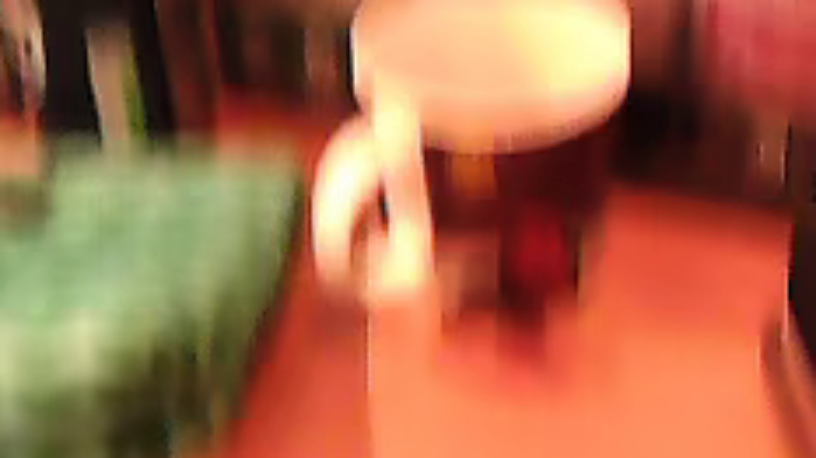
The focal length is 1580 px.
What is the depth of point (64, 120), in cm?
53.8
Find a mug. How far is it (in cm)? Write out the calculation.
Position in the image: (488, 57)
Edges: (363, 110), (606, 163)
Size in the image = √((606 - 363)² + (163 - 110)²) = 249 px
Real size ≈ 7.2 cm
Distance = focal length · real size / size in the image = 1580 · 7.2 / 249 = 45.7 cm
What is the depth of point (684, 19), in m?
0.507
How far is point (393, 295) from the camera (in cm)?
47.4
